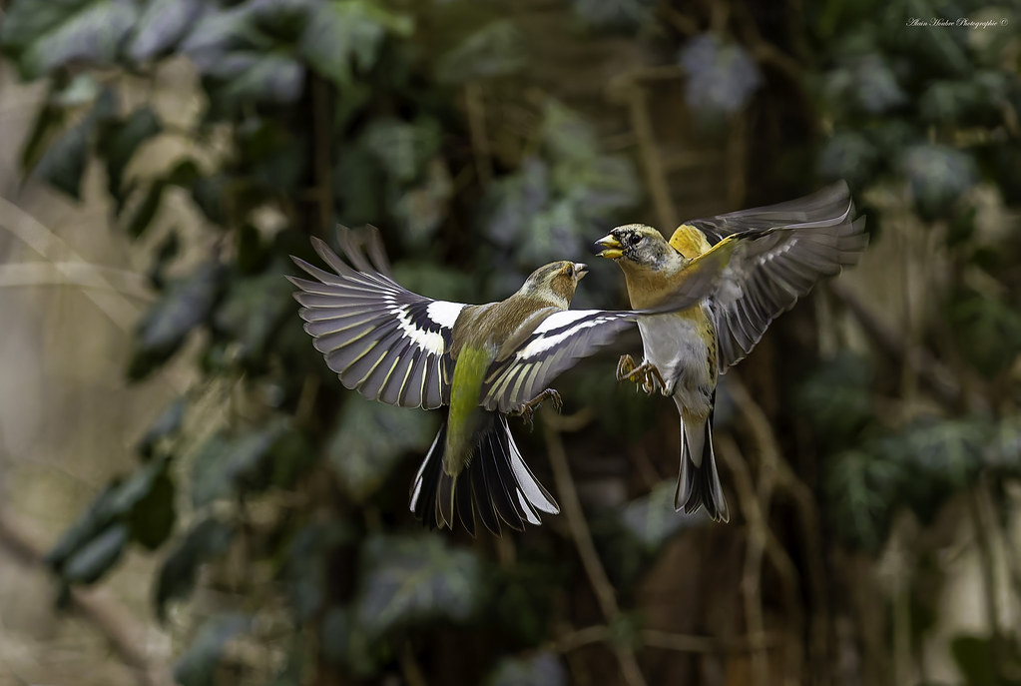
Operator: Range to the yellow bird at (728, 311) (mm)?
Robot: 758
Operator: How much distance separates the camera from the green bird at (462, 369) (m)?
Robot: 0.745
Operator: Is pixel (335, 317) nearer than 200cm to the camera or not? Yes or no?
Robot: Yes.
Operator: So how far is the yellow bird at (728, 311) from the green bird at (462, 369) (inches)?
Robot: 4.8
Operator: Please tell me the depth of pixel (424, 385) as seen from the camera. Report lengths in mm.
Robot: 756
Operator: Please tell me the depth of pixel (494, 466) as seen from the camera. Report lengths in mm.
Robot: 745
